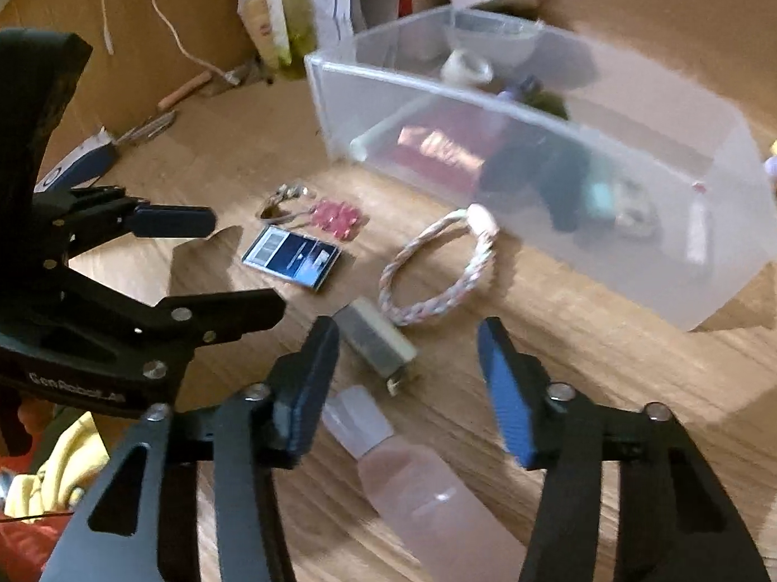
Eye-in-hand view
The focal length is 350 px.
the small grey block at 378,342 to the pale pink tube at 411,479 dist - 0.051 m
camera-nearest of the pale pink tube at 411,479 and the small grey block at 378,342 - The pale pink tube
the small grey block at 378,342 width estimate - 0.017 m
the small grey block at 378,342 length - 0.036 m
